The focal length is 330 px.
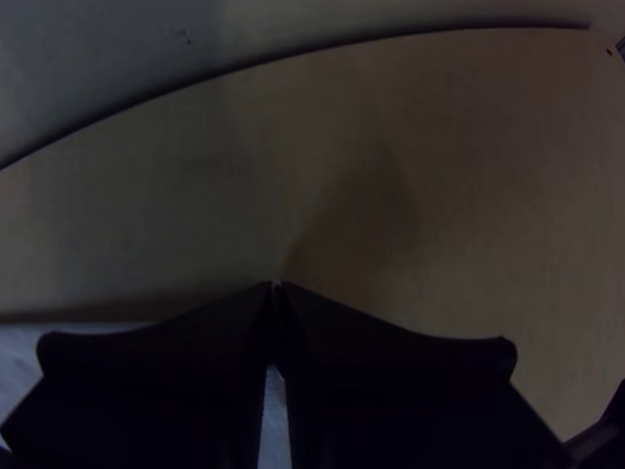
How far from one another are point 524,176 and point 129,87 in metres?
0.189

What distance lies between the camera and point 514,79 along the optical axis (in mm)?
132

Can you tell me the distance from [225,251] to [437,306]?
8.3 cm

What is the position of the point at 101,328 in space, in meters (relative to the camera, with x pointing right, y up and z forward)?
(-0.086, -0.042, 0.114)

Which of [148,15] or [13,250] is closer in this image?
[148,15]

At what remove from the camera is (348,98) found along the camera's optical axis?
0.128 metres

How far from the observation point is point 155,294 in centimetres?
11.7

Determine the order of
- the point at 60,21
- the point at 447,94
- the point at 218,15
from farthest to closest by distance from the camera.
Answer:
the point at 447,94, the point at 218,15, the point at 60,21

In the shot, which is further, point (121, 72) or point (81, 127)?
point (81, 127)

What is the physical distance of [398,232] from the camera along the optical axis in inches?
4.83

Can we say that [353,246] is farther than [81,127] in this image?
No

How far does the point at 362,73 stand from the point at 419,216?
6.5 centimetres

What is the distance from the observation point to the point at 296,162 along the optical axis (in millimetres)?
124

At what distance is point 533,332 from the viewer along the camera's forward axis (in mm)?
120

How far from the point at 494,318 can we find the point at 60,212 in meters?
0.193

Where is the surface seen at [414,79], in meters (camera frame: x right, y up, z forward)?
(0.046, 0.066, 0.130)

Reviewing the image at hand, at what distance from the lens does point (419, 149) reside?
0.414ft

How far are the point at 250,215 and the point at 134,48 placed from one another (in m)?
0.088

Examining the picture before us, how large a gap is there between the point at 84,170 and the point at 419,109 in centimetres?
14.9

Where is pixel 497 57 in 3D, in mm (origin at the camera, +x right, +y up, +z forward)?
(98, 86, 133)

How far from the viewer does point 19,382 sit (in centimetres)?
10.3

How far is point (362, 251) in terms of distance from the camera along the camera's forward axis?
12.2 cm

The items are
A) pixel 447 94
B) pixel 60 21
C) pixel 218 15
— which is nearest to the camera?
pixel 60 21
